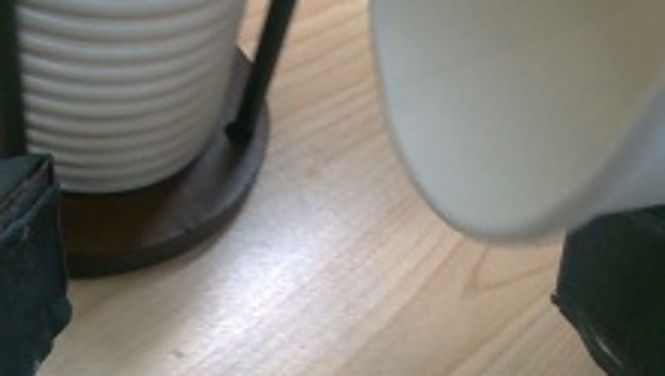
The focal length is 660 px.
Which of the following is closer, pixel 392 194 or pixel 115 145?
pixel 115 145

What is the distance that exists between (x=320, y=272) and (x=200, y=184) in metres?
0.039

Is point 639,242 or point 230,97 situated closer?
point 639,242

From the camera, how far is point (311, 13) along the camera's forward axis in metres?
0.247

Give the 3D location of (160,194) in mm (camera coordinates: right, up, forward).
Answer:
(-44, -2, 163)

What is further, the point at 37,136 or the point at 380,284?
the point at 380,284

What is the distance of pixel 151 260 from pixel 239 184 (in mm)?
31

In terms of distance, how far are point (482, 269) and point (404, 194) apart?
3.2 cm

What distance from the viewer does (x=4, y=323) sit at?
0.256ft

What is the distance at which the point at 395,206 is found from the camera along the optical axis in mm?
197

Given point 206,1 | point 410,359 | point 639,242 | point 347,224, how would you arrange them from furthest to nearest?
1. point 347,224
2. point 410,359
3. point 206,1
4. point 639,242

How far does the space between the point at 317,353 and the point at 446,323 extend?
0.123ft

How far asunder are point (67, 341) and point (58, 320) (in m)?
0.052

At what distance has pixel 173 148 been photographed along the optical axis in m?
0.159

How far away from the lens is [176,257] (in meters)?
0.164

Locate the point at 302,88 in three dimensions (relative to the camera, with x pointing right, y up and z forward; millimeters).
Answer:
(-11, 33, 218)

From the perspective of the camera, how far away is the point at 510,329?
179mm

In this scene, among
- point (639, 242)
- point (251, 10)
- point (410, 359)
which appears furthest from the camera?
point (251, 10)

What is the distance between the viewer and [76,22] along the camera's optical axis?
0.392 feet

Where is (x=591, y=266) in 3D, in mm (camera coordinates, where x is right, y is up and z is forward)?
(37, -11, 98)

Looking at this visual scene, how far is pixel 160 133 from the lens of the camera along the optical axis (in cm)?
15.2

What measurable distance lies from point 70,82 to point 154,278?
5.3 cm

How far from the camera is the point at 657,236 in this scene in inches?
3.30
